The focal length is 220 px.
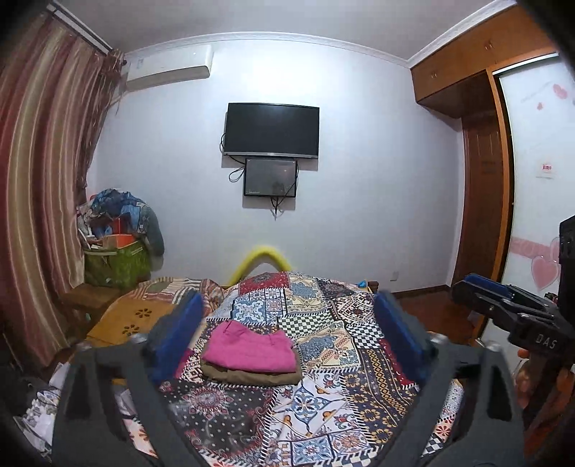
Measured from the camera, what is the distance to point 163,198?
5.304 ft

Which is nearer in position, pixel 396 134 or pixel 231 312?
pixel 231 312

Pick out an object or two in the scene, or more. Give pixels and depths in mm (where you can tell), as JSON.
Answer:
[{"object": "TV", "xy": [271, 130], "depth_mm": 1573}, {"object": "patchwork bedspread", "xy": [323, 388], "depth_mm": 434}, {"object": "wooden wardrobe", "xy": [481, 201]}, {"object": "yellow-brown board", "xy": [132, 319], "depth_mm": 691}]

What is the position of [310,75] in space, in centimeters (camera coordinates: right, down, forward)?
(18.8, -136.1, 157.8)

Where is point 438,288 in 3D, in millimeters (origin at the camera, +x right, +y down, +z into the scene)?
(1755, 666, 2102)

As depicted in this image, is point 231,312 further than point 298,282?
No

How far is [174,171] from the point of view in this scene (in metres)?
1.596

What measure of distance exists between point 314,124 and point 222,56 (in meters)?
1.085

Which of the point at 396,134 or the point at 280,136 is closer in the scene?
the point at 280,136

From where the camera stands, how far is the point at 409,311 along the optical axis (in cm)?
175.2

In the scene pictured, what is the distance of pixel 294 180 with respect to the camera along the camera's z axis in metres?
1.653

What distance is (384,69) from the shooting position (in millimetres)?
1623

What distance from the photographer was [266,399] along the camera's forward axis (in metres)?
0.390

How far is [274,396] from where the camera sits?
41.0 cm

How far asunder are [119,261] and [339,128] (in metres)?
2.012

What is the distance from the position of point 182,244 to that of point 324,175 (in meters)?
1.314

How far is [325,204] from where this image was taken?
1793 millimetres

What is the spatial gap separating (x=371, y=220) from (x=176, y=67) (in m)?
2.209
